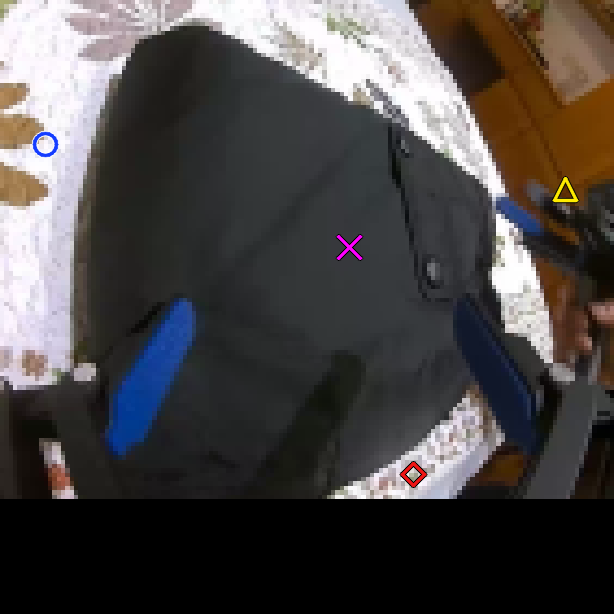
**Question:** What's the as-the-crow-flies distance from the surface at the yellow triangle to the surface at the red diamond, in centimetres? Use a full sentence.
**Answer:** Going straight from the surface at the yellow triangle to the surface at the red diamond covers 169.5 centimeters.

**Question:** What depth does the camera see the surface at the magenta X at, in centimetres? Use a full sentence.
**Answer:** The distance between the camera and the surface at the magenta X comes out to 18.4 centimeters.

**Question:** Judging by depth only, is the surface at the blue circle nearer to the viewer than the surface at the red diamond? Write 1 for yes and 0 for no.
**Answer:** 1

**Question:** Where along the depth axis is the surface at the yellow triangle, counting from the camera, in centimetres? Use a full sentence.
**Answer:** From the look of it, the surface at the yellow triangle is 138.7 centimeters from the camera.

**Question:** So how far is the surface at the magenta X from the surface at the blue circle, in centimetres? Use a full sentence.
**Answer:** The estimated distance from the surface at the blue circle to the surface at the magenta X is 17.2 centimeters.

